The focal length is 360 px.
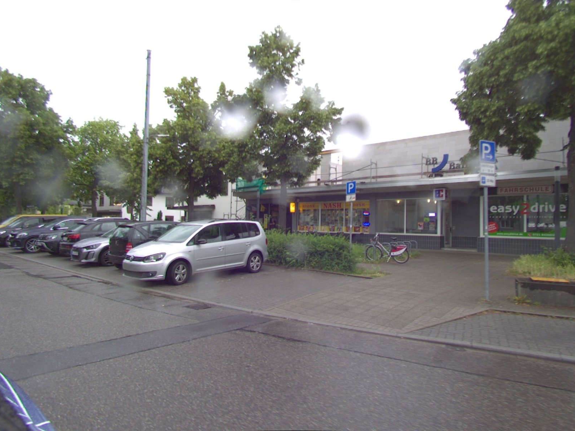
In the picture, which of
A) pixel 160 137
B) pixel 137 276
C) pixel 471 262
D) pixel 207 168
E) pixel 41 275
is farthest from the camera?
pixel 207 168

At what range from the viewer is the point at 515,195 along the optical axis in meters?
17.3

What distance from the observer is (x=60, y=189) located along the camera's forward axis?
121 ft

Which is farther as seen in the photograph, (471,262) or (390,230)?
(390,230)

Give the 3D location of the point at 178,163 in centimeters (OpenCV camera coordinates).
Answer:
(-670, -310, 2224)

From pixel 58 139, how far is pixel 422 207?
2819cm

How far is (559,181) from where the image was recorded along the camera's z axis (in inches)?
532

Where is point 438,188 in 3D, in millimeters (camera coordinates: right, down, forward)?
(8045, -1389, 18853)

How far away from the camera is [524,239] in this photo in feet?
55.3

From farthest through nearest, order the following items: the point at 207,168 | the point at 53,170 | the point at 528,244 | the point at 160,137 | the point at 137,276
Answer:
the point at 53,170
the point at 207,168
the point at 160,137
the point at 528,244
the point at 137,276

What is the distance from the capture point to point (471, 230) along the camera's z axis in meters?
19.9

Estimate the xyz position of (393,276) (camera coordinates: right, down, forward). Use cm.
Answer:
(307, 171, 1028)

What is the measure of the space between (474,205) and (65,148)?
3581cm

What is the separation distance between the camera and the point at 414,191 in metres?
20.6

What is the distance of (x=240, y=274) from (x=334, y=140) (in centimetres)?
1079

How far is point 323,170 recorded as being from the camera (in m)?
24.6

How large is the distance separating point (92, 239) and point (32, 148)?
23.3m

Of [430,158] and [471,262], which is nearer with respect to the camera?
[471,262]

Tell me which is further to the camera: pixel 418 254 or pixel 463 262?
pixel 418 254

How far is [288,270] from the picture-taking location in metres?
11.8

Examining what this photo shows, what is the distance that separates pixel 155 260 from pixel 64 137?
25.6 m

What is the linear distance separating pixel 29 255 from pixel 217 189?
1214cm

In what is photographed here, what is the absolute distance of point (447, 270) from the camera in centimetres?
1155
